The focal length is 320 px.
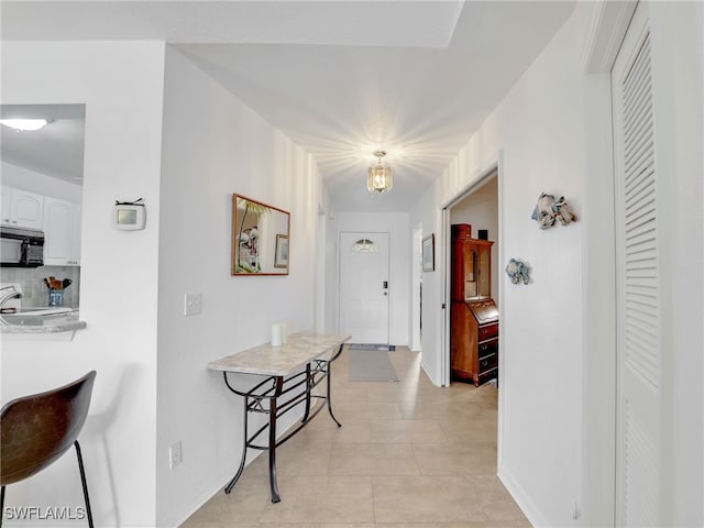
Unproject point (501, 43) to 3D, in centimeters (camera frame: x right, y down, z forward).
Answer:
(71, -105, 153)

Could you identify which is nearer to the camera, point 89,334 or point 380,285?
point 89,334

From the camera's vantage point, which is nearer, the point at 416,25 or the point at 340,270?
the point at 416,25

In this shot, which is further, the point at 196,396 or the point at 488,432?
the point at 488,432

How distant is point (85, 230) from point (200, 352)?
2.70 feet

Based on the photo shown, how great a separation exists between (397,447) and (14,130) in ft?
11.8

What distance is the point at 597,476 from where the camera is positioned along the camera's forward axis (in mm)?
1193

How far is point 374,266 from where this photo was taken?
5.80 m

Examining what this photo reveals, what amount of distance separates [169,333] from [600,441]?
189cm

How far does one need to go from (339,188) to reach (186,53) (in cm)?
268

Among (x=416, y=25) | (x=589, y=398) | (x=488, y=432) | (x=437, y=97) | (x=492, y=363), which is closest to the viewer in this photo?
(x=589, y=398)

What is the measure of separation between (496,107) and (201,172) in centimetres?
189

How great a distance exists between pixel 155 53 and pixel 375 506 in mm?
2614

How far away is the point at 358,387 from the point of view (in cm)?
365

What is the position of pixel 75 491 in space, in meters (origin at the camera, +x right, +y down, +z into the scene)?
(-1.33, 1.09, 1.55)

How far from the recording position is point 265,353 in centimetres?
211

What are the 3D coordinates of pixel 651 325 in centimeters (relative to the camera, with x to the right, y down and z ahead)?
(85, 17, 92)

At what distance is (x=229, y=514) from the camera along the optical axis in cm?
171

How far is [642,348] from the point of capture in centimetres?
98

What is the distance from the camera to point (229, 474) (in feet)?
6.56

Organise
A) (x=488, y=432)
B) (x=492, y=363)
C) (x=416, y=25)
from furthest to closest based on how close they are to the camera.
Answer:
1. (x=492, y=363)
2. (x=488, y=432)
3. (x=416, y=25)

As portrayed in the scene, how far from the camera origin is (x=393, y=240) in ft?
19.0

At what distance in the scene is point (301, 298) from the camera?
9.89 feet
